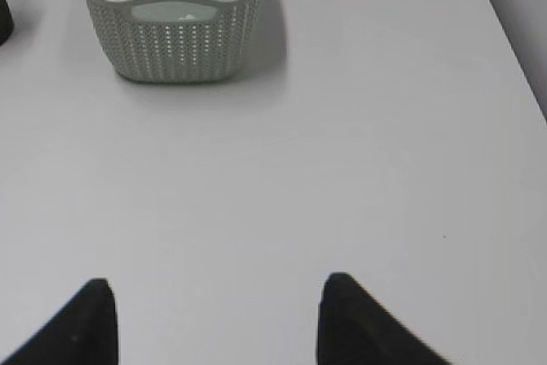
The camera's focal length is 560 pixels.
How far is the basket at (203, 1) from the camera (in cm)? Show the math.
True span ≈ 13.1 cm
Opposite edges: (90, 14), (258, 14)
Span in the image = 258 - 90 = 168 px
Distance = focal length * true span / span in the image = 560 * 13.1 / 168 = 43.7 cm
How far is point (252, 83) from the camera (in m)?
0.49
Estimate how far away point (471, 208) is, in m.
0.41
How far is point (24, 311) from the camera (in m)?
0.36
